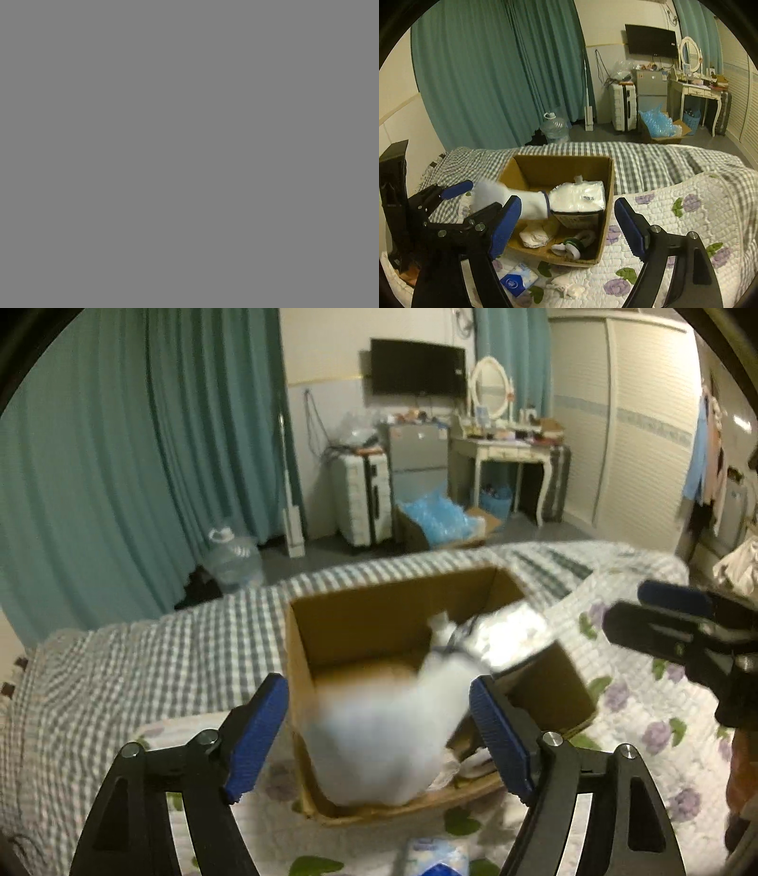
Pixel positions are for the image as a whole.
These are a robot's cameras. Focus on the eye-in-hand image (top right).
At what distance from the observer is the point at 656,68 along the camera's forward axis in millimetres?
1314

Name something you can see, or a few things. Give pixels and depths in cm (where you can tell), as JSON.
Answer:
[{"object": "blue-and-white tissue packet", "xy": [519, 282]}, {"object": "white plastic-wrapped pack", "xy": [578, 196], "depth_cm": 20.9}, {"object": "white-and-green roll", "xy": [573, 247], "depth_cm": 21.4}, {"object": "flowered quilt", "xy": [675, 227], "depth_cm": 21.7}, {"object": "crumpled white cloth", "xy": [533, 237], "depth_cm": 24.3}, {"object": "dark band", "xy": [547, 202]}]

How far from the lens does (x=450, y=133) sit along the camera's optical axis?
82.7 centimetres

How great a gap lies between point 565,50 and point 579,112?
1.006m

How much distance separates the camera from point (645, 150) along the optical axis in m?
0.425

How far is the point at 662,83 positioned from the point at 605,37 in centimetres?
95.5

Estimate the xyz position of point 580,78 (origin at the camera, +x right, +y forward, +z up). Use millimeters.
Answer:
(178, 1863, 1153)

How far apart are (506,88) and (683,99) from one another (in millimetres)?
2270

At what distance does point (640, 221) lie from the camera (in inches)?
3.18

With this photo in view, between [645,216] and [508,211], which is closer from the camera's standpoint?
[508,211]

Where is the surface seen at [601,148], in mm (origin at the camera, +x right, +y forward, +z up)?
(106, 459, 31)

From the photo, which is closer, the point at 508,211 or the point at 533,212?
the point at 508,211

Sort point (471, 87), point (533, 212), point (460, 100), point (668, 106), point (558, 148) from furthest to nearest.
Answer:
1. point (668, 106)
2. point (471, 87)
3. point (460, 100)
4. point (558, 148)
5. point (533, 212)

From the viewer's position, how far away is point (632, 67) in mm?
1446

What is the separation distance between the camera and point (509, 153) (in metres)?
0.564

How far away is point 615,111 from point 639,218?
1756 millimetres

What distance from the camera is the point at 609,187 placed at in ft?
0.748

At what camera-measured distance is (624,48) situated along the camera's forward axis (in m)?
1.415
